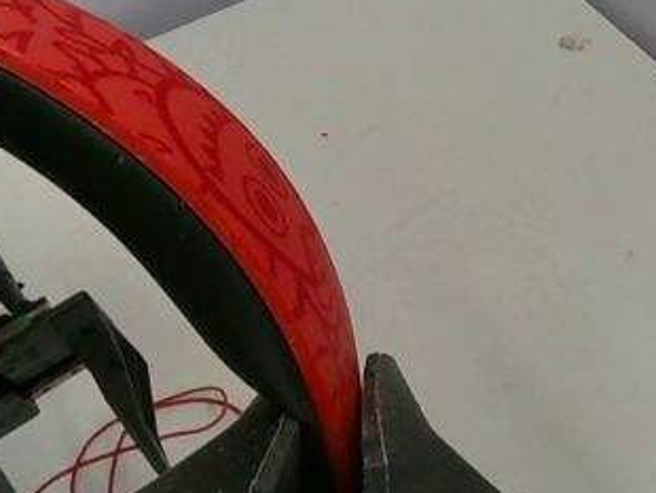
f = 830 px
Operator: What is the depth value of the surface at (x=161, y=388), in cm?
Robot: Roughly 67.1 cm.
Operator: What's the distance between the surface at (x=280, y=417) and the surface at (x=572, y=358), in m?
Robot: approx 0.559 m
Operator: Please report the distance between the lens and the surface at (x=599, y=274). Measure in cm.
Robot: Its depth is about 67.6 cm.
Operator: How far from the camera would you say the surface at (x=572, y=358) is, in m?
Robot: 0.635 m.
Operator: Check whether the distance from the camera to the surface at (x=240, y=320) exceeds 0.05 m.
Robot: yes
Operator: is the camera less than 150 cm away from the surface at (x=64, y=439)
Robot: yes
